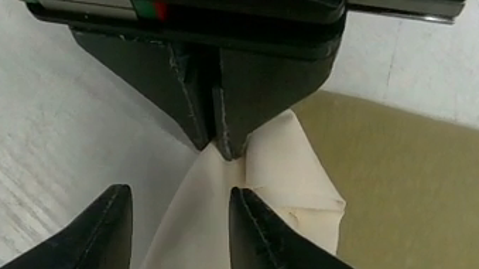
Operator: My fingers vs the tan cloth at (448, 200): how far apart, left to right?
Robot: 96 millimeters to the right, roughly.
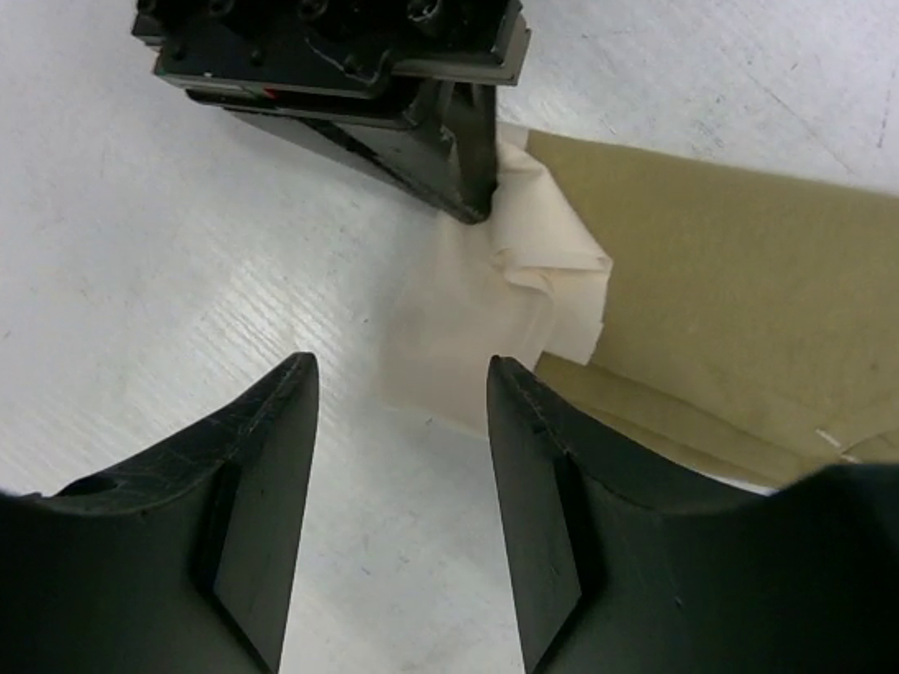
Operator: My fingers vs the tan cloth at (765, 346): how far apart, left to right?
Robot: 110 millimeters to the right, roughly.
